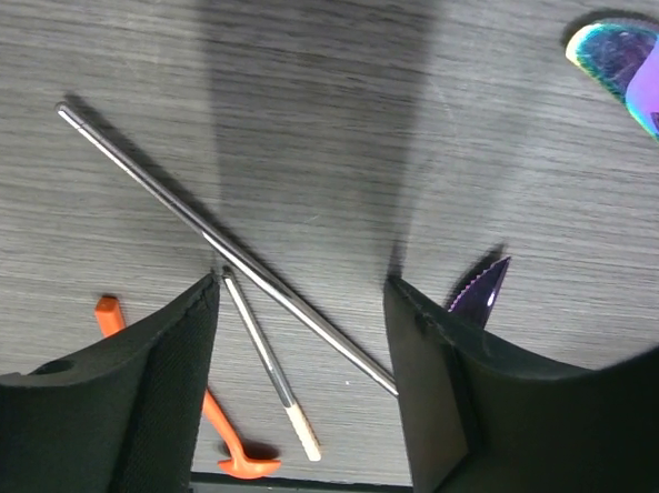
> Tell me whether the long silver chopstick at x=241, y=260 sits left of the fingers. True or false?
true
> Tell me whether the orange spoon at x=243, y=468 sits left of the fingers. True or false?
true
